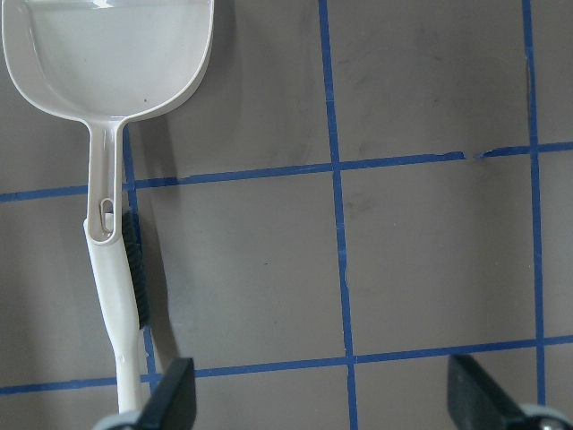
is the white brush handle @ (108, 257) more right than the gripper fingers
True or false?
false
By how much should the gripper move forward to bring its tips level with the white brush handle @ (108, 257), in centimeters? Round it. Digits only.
29
